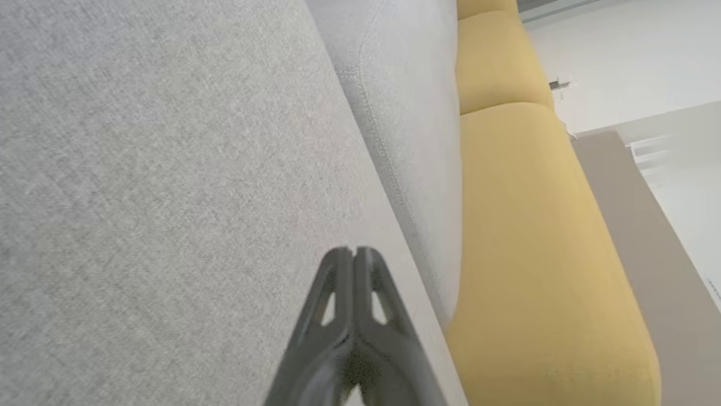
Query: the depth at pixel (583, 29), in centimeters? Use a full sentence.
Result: Relative to the camera, pixel (583, 29) sits at a depth of 289.4 cm.
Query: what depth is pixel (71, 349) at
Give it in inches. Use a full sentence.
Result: From where the picture was taken, pixel (71, 349) is about 5.4 in away.
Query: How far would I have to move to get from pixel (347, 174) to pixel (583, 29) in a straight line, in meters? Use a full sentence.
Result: A straight line from pixel (347, 174) to pixel (583, 29) would be 3.032 m long.
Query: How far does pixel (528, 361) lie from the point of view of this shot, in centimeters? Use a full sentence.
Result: From the lens, pixel (528, 361) is about 86.3 cm away.
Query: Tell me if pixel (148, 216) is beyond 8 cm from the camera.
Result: yes
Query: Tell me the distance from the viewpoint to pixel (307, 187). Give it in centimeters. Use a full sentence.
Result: Pixel (307, 187) sits 29.1 cm from the camera.
